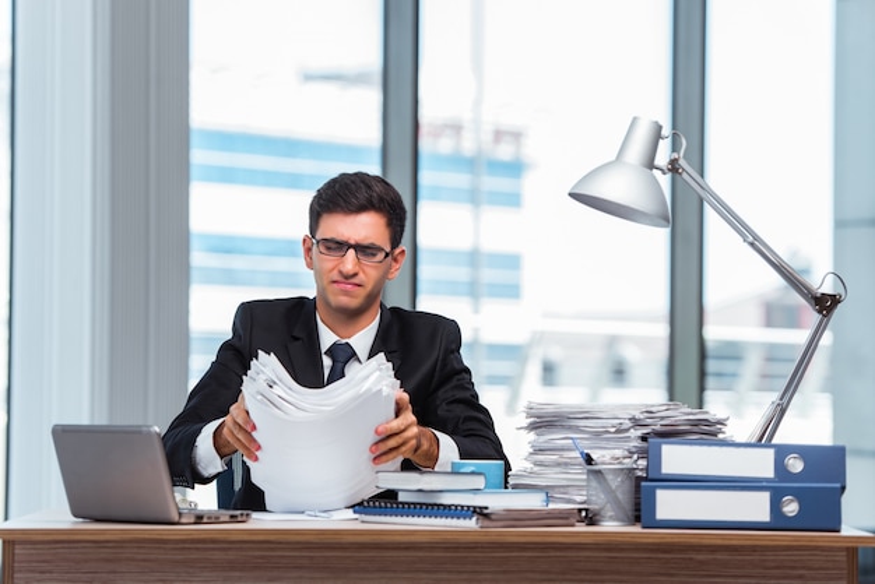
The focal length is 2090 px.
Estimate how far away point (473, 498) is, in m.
3.379
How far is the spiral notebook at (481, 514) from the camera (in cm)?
331.6
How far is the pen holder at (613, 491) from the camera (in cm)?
340.3
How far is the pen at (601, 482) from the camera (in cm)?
340.0
